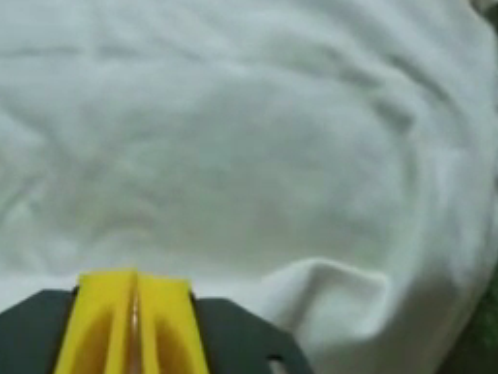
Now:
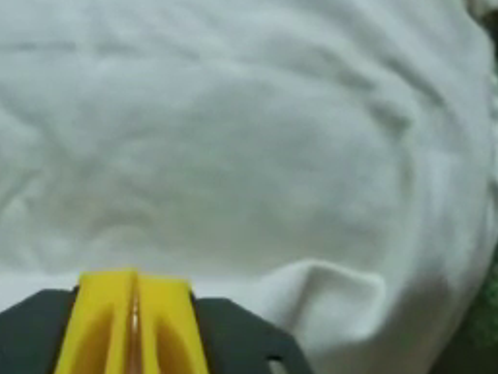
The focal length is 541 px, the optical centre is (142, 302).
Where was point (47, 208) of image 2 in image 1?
[51, 211]
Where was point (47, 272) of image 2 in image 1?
[50, 274]
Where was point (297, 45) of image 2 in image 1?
[299, 44]
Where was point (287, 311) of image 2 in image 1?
[290, 310]
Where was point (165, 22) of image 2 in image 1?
[167, 24]
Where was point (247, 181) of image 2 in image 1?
[250, 181]
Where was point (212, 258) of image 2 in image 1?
[215, 258]
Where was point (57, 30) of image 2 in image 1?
[60, 35]
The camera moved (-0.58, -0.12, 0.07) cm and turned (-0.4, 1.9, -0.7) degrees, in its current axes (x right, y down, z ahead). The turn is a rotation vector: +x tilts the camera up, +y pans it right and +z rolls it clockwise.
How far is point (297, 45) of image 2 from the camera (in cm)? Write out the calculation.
In image 1: (299, 44)
Lens distortion: too large to triangulate
Depth by eye ≈ 26.8 cm
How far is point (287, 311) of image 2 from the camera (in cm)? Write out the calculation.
In image 1: (290, 310)
Lens distortion: small
Corrected for the turn = (290, 310) rotated by (0.4, -1.9, 0.7) degrees = (271, 308)
Disparity in x = 271 - 287 = -16 px
Pixels from centre = 271 - 142 = 129 px
Depth = (focal length · move right - pixels from centre · move ahead) / disparity = (541 · (-0.58) - 129 · 0.07) / (-16) = (-313.78 - 9.03) / (-16) = -322.81 / (-16) = 20.2 cm
